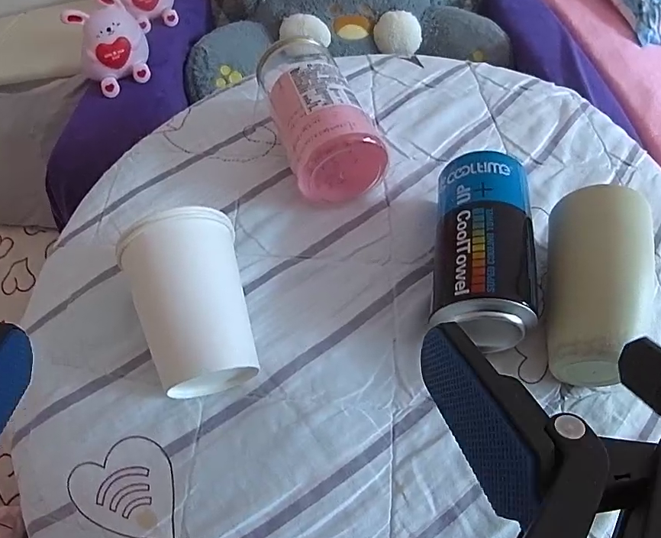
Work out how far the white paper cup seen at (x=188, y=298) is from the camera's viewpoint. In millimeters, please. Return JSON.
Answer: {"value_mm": 237}
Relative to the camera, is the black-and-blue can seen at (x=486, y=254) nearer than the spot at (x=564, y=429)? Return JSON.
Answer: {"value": false}
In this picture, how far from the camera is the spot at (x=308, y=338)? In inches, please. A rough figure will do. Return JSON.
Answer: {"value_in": 11}
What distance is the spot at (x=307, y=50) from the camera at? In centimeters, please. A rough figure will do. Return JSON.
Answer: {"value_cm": 35}
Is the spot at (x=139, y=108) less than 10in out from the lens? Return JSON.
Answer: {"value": false}
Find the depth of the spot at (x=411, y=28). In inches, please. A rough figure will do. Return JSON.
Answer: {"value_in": 32}
